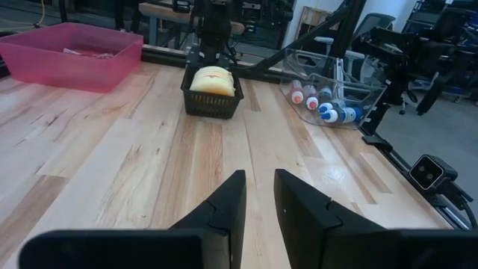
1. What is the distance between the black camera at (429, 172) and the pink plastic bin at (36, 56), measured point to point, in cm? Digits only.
68.0
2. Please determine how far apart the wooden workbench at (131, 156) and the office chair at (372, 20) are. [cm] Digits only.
283.4
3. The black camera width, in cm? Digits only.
5.2
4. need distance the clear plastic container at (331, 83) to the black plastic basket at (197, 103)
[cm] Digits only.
28.9
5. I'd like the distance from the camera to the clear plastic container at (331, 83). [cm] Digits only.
51.8
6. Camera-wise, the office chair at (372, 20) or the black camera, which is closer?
black camera
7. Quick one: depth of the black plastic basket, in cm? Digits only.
44.1
